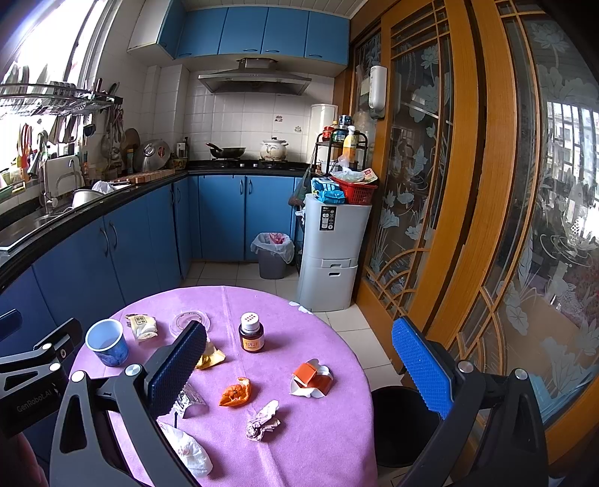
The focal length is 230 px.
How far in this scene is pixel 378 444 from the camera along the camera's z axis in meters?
0.46

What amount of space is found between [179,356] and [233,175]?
5.493 feet

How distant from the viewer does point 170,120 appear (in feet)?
4.94

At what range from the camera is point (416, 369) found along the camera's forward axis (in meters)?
0.08

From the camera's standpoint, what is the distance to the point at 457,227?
0.66 m

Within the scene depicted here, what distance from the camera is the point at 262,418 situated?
24.8cm

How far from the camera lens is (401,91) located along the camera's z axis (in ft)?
2.96

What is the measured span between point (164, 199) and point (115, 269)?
0.60 m

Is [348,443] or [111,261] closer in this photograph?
[348,443]

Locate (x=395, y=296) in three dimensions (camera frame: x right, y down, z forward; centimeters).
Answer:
(48.0, 20.7, 106.5)

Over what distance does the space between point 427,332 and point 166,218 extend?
1472mm

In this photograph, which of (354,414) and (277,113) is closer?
(354,414)

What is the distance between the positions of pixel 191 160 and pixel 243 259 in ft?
3.60

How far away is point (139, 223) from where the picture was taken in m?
0.85

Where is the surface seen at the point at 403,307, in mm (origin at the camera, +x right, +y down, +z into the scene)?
(499, 255, 1003)

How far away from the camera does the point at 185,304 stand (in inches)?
18.29

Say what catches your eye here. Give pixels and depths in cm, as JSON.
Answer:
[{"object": "orange-and-white carton", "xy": [312, 377], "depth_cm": 29.9}, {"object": "crumpled paper wrapper", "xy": [262, 422], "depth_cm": 23.5}, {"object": "brown bottle", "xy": [250, 333], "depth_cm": 35.7}, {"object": "lined grey bin", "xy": [270, 257], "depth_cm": 164.1}, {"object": "black bin", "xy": [402, 423], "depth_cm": 45.8}, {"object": "orange peel", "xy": [234, 392], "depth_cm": 27.8}]
